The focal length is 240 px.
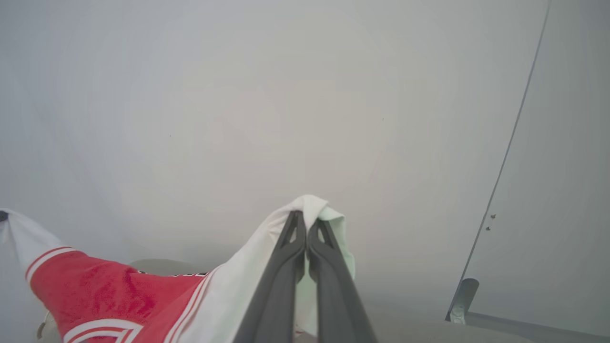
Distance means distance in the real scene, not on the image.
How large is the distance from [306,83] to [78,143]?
0.75 metres

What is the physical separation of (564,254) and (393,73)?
0.50 metres

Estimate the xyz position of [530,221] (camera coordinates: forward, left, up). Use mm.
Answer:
(439, -436, -62)

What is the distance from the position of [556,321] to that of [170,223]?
1.08 m

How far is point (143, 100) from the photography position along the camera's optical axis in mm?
624

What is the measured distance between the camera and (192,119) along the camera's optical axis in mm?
602

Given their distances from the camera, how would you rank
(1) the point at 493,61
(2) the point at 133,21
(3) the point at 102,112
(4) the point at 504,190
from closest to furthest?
(1) the point at 493,61 → (4) the point at 504,190 → (2) the point at 133,21 → (3) the point at 102,112

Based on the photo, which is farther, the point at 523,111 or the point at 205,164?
the point at 205,164

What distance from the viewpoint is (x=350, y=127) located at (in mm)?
473

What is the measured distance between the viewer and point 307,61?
1.446 feet

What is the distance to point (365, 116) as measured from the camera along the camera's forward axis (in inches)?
17.83

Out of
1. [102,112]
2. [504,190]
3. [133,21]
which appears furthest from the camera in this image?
[102,112]

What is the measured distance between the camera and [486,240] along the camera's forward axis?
0.49 metres

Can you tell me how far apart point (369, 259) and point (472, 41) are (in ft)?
1.68

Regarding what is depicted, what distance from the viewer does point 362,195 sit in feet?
1.78

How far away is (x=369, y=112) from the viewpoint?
1.467 ft

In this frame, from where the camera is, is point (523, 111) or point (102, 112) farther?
point (102, 112)

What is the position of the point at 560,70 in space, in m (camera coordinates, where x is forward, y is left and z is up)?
(0.319, -0.372, 0.174)

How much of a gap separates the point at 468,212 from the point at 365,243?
244 millimetres

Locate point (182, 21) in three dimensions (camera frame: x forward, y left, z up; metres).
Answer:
(0.484, 0.260, 0.356)

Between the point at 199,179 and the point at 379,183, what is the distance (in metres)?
0.51

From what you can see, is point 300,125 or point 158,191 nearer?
point 300,125

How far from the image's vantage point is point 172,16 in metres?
0.49
